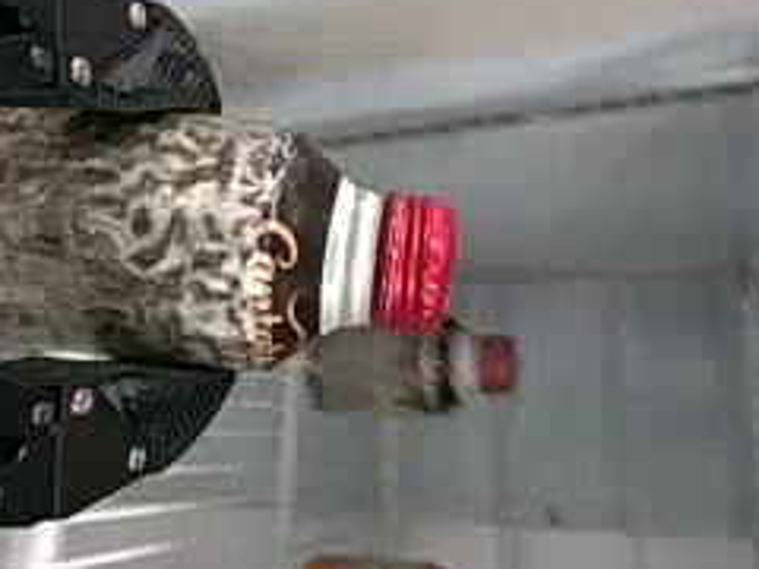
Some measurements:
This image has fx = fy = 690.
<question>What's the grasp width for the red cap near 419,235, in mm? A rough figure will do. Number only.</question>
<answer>17</answer>
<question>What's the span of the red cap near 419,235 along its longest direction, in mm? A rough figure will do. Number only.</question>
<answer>32</answer>
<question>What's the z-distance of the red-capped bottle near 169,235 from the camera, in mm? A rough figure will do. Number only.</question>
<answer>137</answer>
